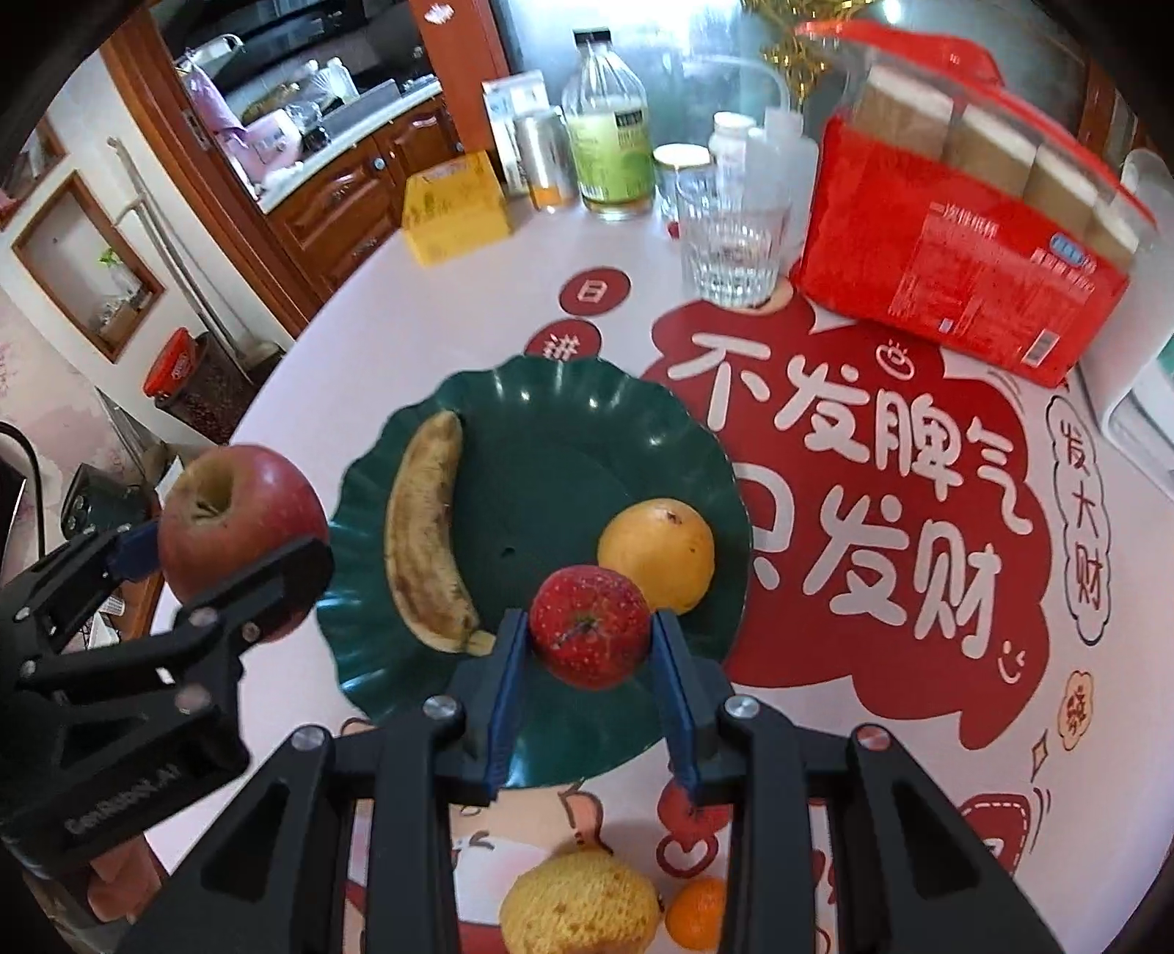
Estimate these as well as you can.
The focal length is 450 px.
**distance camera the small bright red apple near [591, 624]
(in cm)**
10.6

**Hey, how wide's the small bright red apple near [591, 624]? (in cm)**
3.1

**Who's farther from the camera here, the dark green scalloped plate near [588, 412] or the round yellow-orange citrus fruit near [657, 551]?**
dark green scalloped plate

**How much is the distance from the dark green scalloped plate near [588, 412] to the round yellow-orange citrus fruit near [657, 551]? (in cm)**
10.7

